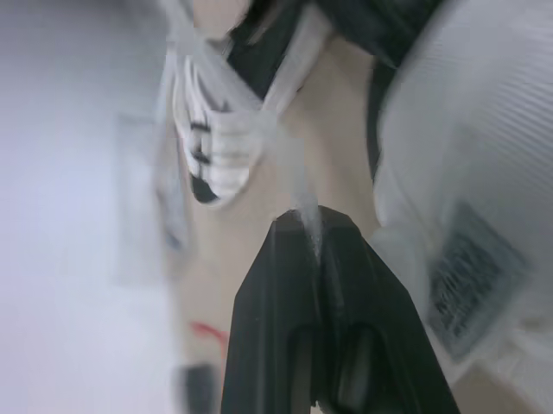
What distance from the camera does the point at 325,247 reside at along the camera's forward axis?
72 mm

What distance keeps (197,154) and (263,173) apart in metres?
0.060

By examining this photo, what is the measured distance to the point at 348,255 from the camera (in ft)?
0.226

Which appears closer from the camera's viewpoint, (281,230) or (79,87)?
(281,230)

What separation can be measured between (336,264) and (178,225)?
0.452 metres

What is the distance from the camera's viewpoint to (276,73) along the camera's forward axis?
8.97 inches

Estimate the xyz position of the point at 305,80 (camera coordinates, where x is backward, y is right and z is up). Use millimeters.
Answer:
(-241, 19, 88)

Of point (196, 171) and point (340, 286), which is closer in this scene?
point (340, 286)

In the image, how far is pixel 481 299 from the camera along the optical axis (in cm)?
7.7

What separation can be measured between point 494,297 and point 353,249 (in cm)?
3.4

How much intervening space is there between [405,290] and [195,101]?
22.8 centimetres

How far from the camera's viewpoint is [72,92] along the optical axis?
0.822m

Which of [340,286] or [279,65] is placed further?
[279,65]

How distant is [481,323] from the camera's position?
77mm

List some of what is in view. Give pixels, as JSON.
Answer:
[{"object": "thin white strap", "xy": [295, 177]}]

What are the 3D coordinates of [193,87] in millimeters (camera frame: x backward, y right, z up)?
(-254, -63, 87)

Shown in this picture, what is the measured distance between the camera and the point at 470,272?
0.260 feet

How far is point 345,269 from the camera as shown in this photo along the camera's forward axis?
6.5 centimetres
